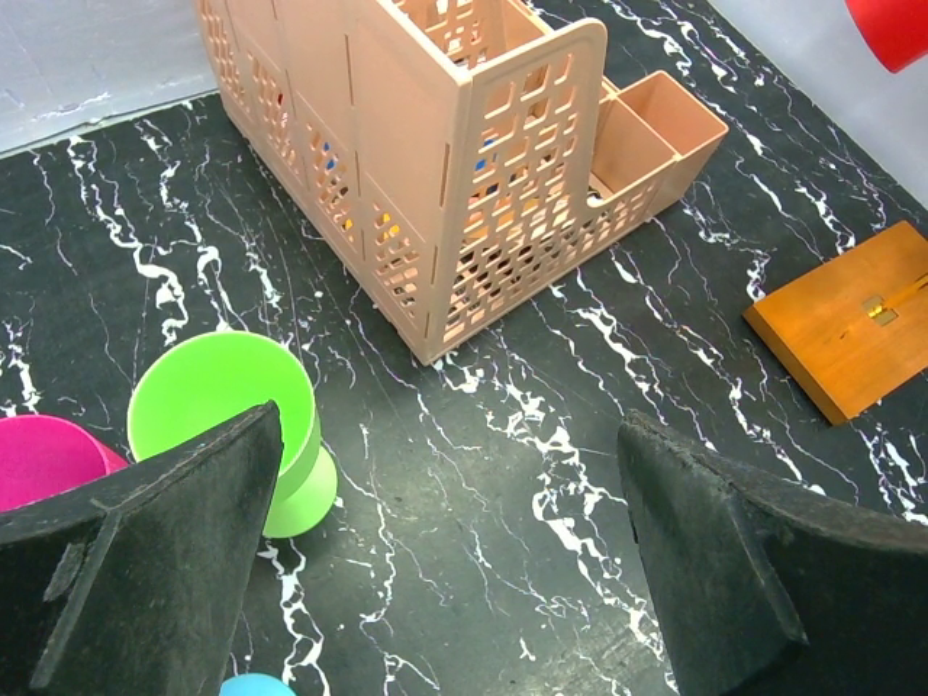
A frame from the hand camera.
Question: Which side of the green cup at (210,377), left or right in the camera view, faces away from the magenta cup at (50,457)?
Answer: right

Question: Which direction, right or left as seen by the camera, moves the green cup at (210,377) horizontally farther from the magenta cup at (50,457)?
Answer: right

